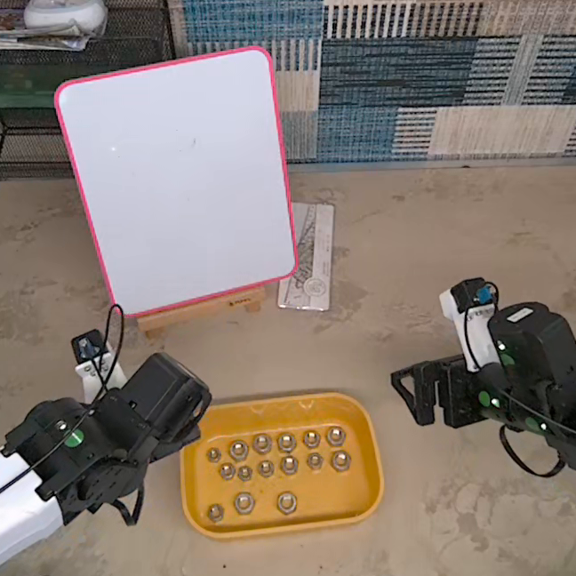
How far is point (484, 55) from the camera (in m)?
1.101
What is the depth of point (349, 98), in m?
1.165
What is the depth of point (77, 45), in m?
0.821
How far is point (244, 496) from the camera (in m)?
0.853
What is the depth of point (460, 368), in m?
0.692
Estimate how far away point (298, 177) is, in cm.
123.5
